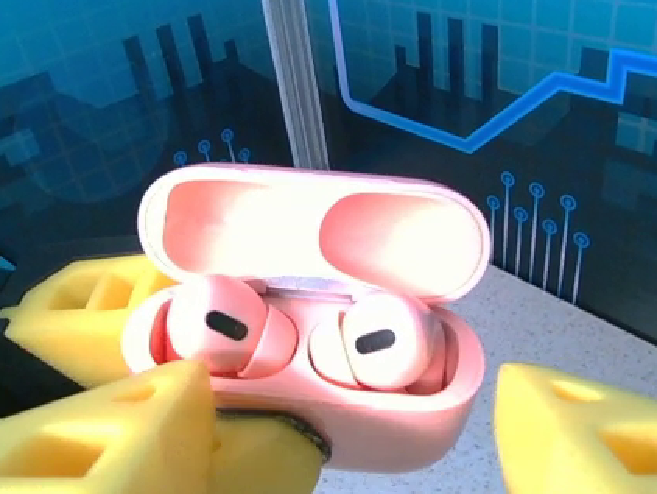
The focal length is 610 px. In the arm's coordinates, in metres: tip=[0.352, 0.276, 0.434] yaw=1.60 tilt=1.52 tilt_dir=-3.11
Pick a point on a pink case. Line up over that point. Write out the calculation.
Pink case: pixel (422, 412)
Spot straight below the gripper: (354, 405)
Gap right in the picture ≈ 0.010 m
Gap up in the picture ≈ 0.001 m
Picture right, in the arm's axes = (cos(yaw), sin(yaw)) = (cos(1.60), sin(1.60)) = (-0.029, 1.000)
Picture up, in the arm's axes = (-sin(yaw), cos(yaw)) = (-1.000, -0.029)
Move = gap right * picture right + gap up * picture up = 0.010 * (-0.029, 1.000) + 0.001 * (-1.000, -0.029) = (-0.001, 0.010) m
Target = tip + move = (0.352, 0.276) + (-0.001, 0.010) = (0.351, 0.286) m
Length of the move = sqrt((-0.001)^2 + 0.010^2) = 0.010 m
Lined up before moving (within 0.02 m)? 0.010 < 0.02, so yes
